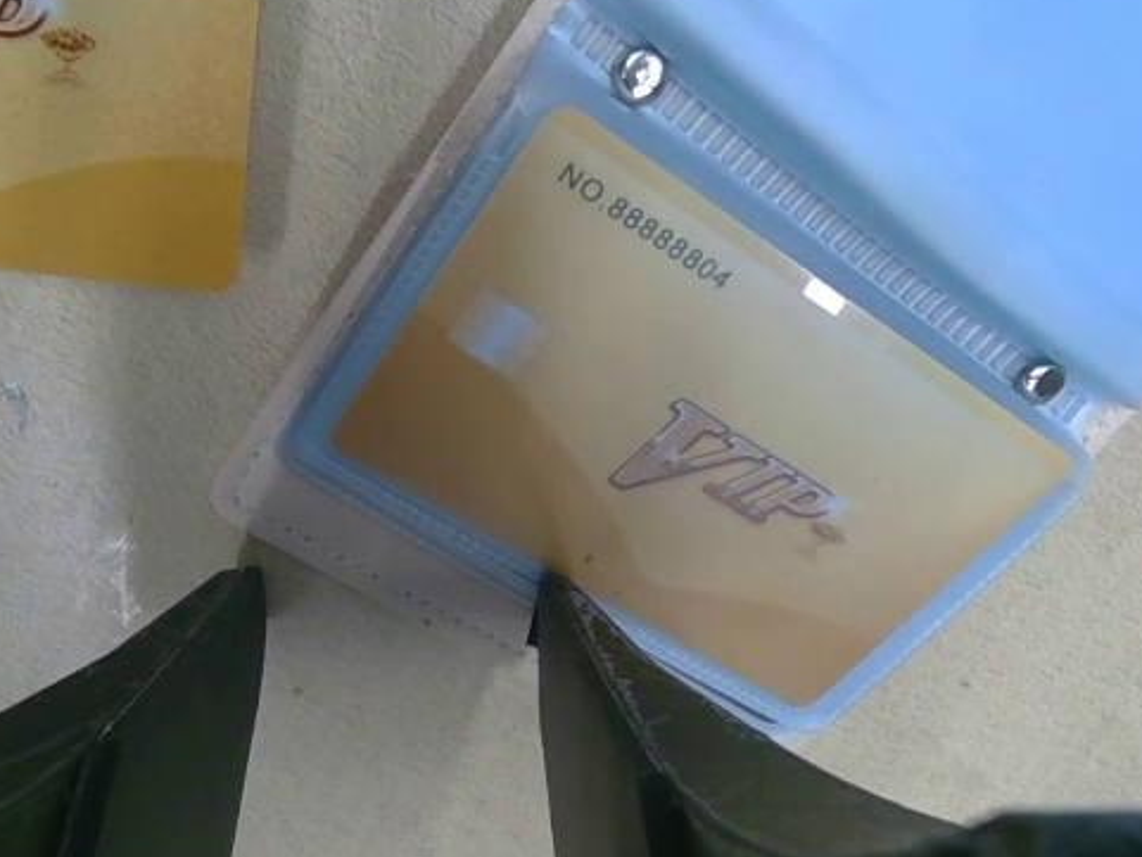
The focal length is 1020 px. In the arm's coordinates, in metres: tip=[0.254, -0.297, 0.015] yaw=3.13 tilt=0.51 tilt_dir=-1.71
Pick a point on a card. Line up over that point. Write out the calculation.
Card: pixel (635, 397)
Going straight down, the gripper lands at: (397, 586)
Offset right in the picture ≈ 0.032 m
Offset up in the picture ≈ 0.031 m
Picture right, in the arm's axes = (cos(yaw), sin(yaw)) = (cos(3.13), sin(3.13)) = (-1.000, 0.012)
Picture up, in the arm's axes = (-sin(yaw), cos(yaw)) = (-0.012, -1.000)
Move = offset right × picture right + offset up × picture up = 0.032 × (-1.000, 0.012) + 0.031 × (-0.012, -1.000) = (-0.032, -0.031) m
Target = tip + move = (0.254, -0.297) + (-0.032, -0.031) = (0.222, -0.328) m
Distance to move = √((-0.032)² + (-0.031)²) = 0.045 m
Lined up already (within 0.02 m)? 0.045 ≥ 0.02, so no
